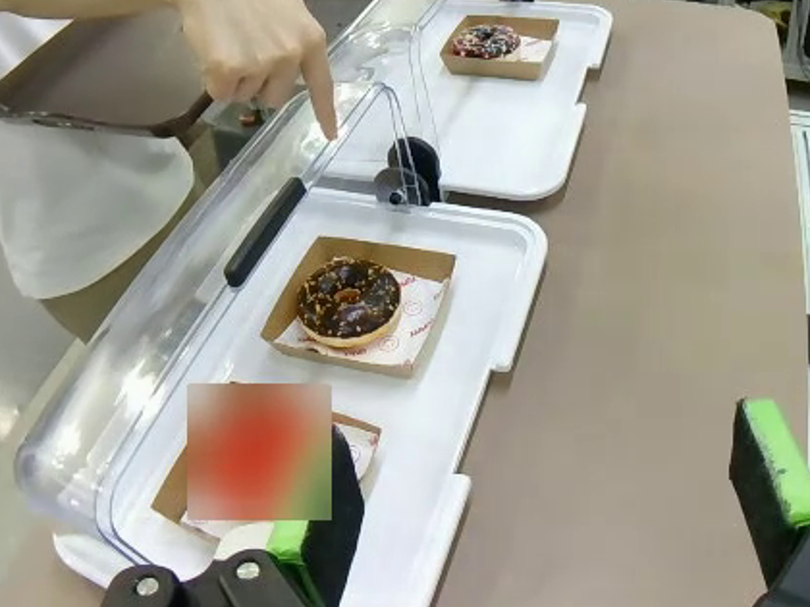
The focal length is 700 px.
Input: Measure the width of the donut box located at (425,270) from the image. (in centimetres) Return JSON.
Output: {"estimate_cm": 14.4}
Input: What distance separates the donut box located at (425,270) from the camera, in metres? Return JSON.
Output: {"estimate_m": 0.646}
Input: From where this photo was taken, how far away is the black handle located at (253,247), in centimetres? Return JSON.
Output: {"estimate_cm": 44.3}
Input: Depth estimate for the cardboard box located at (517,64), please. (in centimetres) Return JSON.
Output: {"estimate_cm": 90.3}
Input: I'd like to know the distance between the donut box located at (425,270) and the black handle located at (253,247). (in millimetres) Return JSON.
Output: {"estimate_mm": 228}
